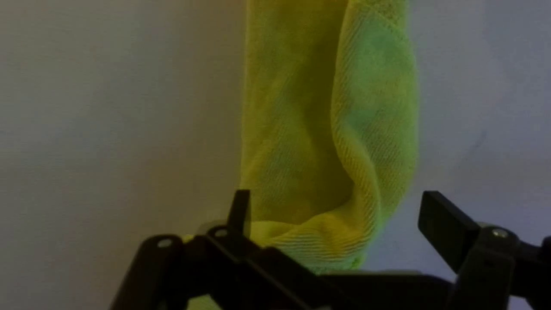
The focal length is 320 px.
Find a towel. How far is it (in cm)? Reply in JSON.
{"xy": [329, 154], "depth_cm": 20.0}
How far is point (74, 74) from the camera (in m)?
0.239
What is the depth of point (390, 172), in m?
0.178
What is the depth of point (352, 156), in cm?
17.2
